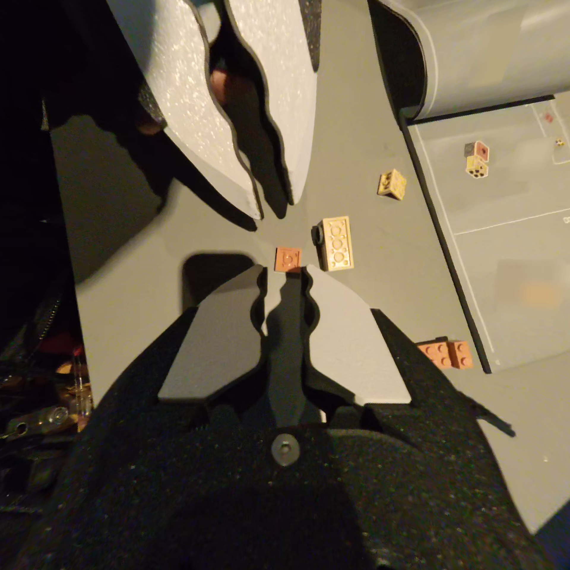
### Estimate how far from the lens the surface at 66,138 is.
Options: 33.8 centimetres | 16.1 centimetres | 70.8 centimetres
16.1 centimetres

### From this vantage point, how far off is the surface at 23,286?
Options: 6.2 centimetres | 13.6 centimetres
13.6 centimetres

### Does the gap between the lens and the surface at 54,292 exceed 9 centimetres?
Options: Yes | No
Yes

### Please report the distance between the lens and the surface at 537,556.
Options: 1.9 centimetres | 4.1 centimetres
4.1 centimetres

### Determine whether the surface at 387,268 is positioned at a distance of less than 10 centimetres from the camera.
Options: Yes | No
No

